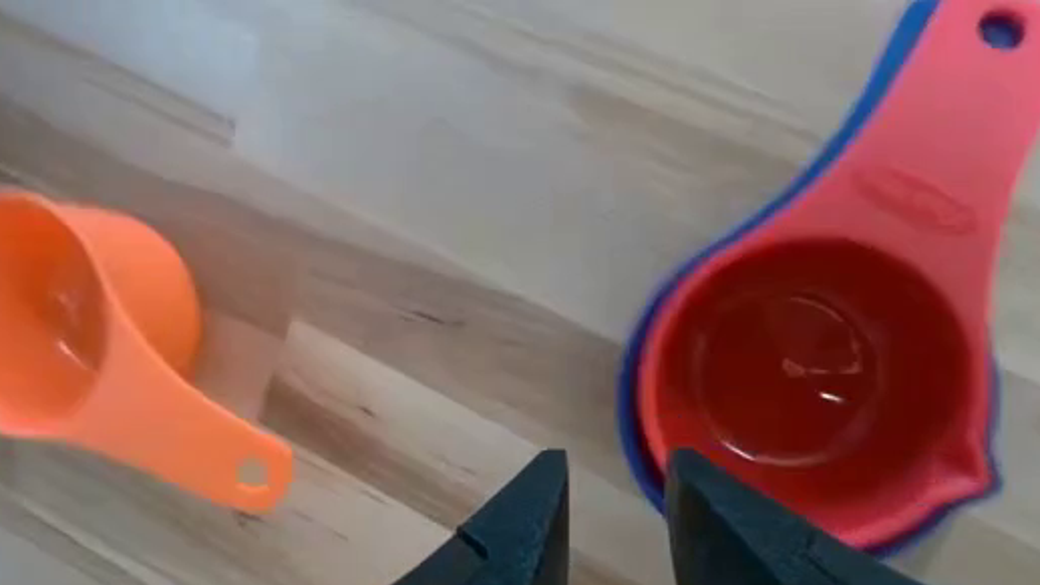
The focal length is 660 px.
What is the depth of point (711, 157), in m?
0.203
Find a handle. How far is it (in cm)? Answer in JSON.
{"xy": [149, 421], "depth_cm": 20.5}
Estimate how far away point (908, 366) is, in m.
0.168
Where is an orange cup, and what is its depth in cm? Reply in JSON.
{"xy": [51, 282], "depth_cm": 24.4}
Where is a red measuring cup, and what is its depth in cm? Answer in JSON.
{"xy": [815, 378], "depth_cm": 19.1}
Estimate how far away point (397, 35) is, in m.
0.220
